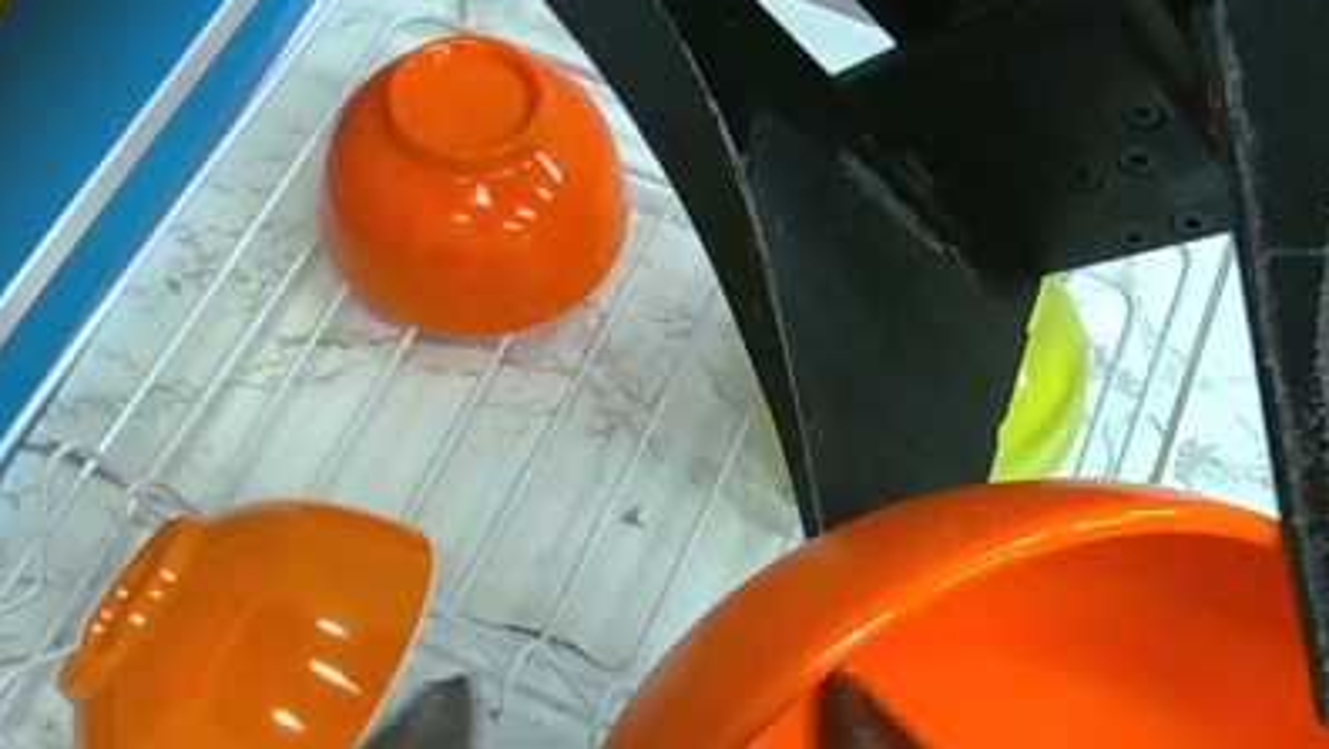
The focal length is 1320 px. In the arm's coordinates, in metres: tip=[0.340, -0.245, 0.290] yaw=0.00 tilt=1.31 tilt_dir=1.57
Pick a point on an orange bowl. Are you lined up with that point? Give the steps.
Orange bowl: at (478, 209)
Spot straight below the gripper: (642, 707)
Offset right in the picture ~ -0.052 m
Offset up in the picture ~ 0.231 m
Picture right, in the arm's axes = (cos(yaw), sin(yaw)) = (cos(0.00), sin(0.00)) = (1.000, 0.000)
Picture up, in the arm's axes = (-sin(yaw), cos(yaw)) = (0.000, 1.000)
Move = offset right * picture right + offset up * picture up = -0.052 * (1.000, 0.000) + 0.231 * (0.000, 1.000) = (-0.052, 0.231) m
Target = tip + move = (0.340, -0.245) + (-0.052, 0.231) = (0.288, -0.014) m
Length of the move = sqrt((-0.052)**2 + 0.231**2) = 0.237 m
Lined up (within 0.02 m)? 0.237 >= 0.02, so no
